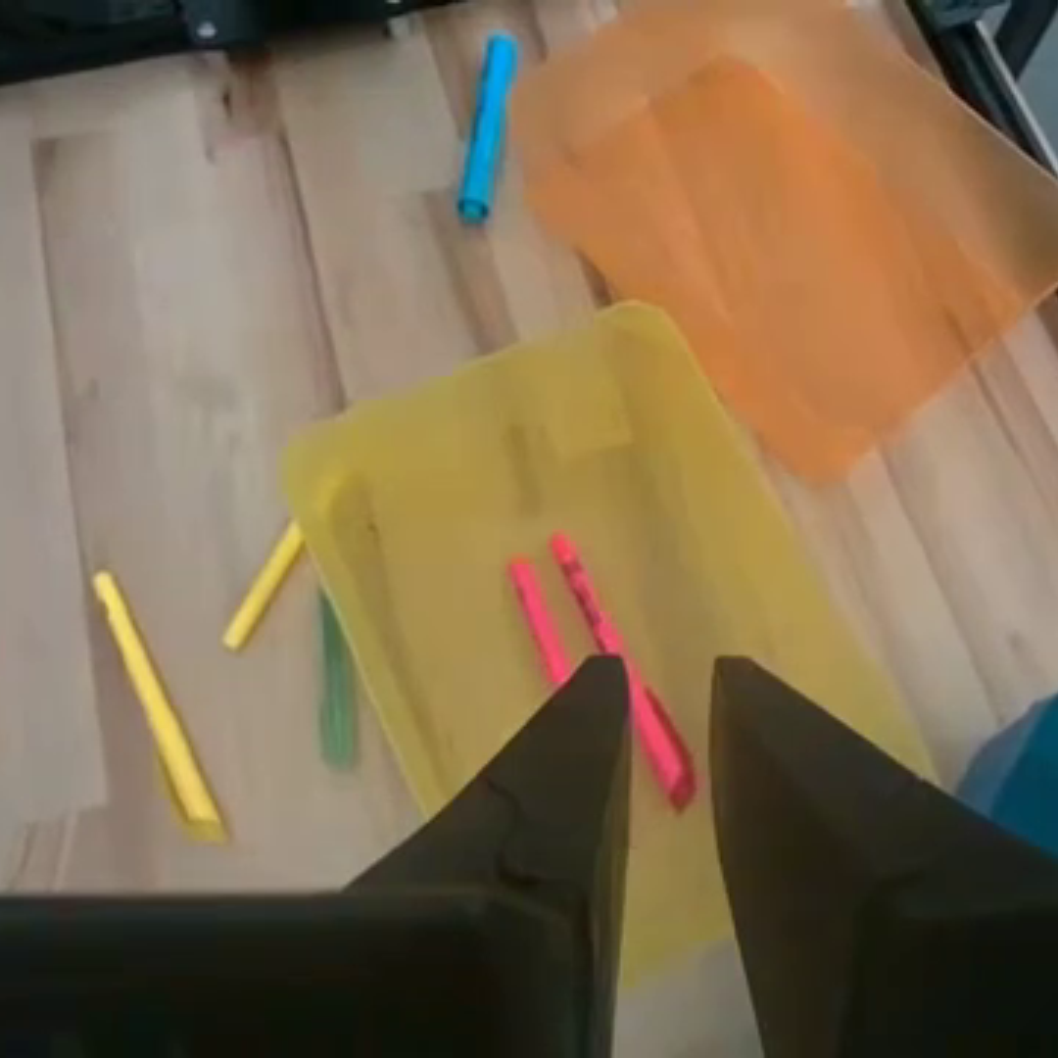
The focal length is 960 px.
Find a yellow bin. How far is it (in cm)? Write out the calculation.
Pixel: (577, 442)
Edge pixels: (397, 755), (784, 521)
Apparent size = sqrt((784 - 397)^2 + (755 - 521)^2) = 452 px
Physical size: about 20.5 cm
Distance from the camera = focal length * physical size / apparent size = 960 * 20.5 / 452 = 43.5 cm
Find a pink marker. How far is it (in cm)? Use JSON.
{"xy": [668, 759], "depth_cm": 42.2}
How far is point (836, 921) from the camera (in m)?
0.068
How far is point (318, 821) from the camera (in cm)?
41.6
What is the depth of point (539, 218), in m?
0.525
